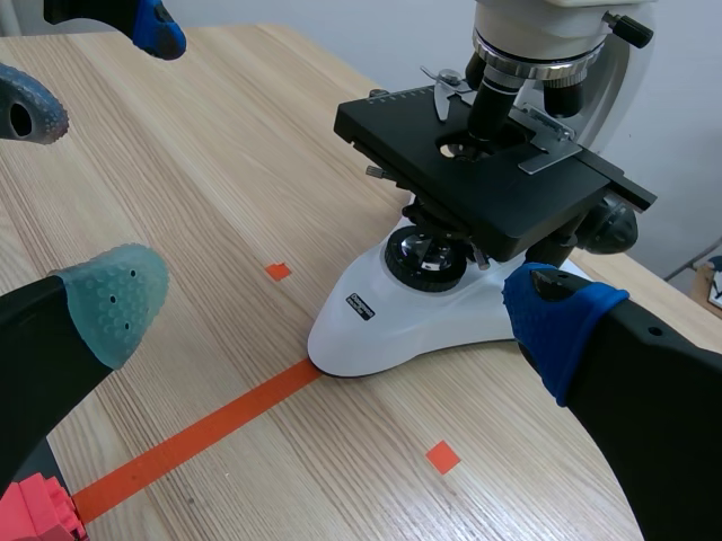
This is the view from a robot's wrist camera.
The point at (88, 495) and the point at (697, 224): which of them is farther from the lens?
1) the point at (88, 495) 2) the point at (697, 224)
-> 2
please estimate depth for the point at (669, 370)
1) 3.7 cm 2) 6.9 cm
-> 2
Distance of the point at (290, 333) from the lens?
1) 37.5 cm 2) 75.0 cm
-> 1
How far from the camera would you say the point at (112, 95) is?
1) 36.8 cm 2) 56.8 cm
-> 2
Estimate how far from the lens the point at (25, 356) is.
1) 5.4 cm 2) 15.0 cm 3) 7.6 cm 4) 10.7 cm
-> 3
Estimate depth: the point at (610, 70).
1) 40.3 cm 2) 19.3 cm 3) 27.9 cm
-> 3
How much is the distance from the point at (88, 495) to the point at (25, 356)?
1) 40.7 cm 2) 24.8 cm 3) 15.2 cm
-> 2
